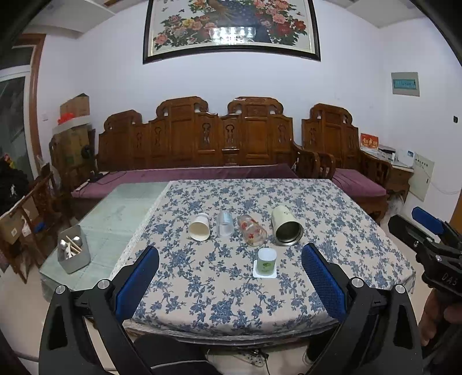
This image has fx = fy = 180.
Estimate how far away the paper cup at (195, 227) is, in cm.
57.3
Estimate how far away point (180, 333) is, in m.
0.316
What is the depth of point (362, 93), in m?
1.337
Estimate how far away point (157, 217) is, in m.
0.674
